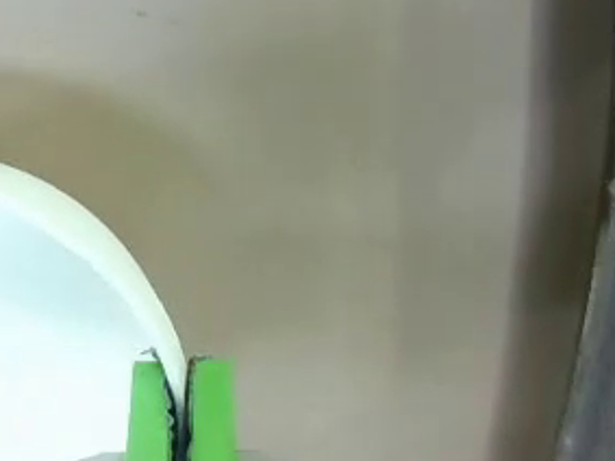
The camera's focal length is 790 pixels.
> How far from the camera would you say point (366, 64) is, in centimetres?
Point (366, 64) sits about 17.2 centimetres away.
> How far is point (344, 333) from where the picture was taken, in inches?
Approximately 8.0 inches.
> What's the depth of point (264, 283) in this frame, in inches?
It's 7.7 inches away.
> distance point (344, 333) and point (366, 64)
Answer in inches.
roughly 2.8 inches
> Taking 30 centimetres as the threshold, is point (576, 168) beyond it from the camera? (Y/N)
N
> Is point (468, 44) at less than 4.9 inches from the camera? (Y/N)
N
